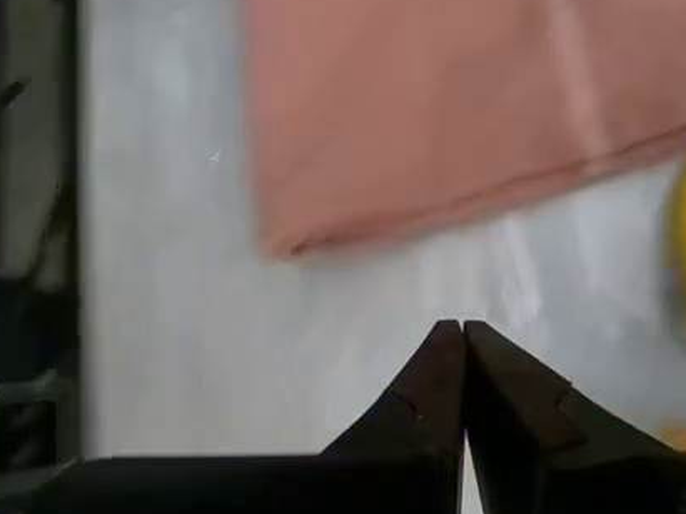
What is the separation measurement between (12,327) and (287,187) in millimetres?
185

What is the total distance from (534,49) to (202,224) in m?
0.184

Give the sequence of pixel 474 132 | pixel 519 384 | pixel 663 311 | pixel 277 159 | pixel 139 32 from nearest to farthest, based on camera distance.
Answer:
pixel 519 384, pixel 663 311, pixel 474 132, pixel 277 159, pixel 139 32

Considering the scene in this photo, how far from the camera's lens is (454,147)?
0.211m

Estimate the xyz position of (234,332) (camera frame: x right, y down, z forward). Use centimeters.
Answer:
(-5.1, 3.7, 27.1)

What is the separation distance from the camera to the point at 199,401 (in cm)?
27.5

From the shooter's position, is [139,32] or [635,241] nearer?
[635,241]

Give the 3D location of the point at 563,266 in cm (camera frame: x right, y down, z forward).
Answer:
(8.4, 0.3, 19.6)

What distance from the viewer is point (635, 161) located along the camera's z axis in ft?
0.588

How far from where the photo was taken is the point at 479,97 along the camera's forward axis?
21.1cm

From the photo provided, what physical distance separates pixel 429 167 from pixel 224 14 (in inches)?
6.81

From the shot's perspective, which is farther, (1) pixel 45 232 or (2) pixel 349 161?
(1) pixel 45 232

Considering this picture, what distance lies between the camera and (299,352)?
0.250 metres

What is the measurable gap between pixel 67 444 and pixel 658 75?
1.067 feet

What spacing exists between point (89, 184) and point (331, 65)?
18.4 centimetres

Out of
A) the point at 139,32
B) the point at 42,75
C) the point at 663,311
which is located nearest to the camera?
the point at 663,311

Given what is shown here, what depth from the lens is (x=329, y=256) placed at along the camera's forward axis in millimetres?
250

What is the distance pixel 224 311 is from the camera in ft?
0.905

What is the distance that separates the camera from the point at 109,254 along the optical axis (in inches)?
12.81

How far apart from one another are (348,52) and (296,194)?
70mm

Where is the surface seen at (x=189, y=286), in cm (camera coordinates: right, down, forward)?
(-7.7, 1.5, 29.0)

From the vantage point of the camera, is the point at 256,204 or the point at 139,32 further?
the point at 139,32

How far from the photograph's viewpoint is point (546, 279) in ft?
0.650
